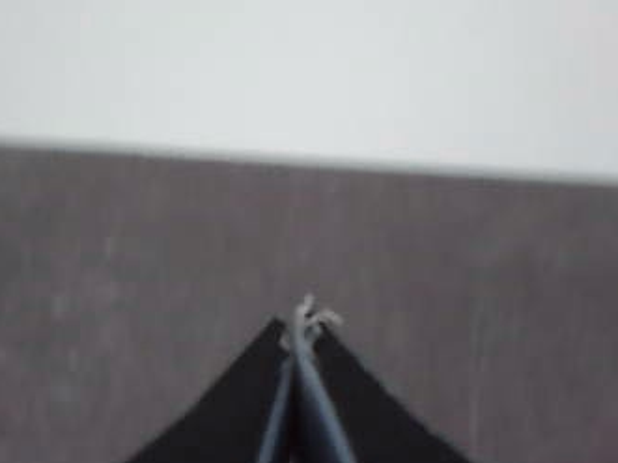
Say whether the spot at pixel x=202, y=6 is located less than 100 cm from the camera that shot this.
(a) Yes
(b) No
a
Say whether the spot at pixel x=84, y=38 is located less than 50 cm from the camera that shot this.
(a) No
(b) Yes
a
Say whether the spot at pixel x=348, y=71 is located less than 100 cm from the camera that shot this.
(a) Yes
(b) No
a
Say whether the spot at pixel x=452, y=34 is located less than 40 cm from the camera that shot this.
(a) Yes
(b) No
b
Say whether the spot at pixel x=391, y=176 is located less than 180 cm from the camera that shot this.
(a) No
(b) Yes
b
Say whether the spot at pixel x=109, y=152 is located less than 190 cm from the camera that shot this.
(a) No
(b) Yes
b
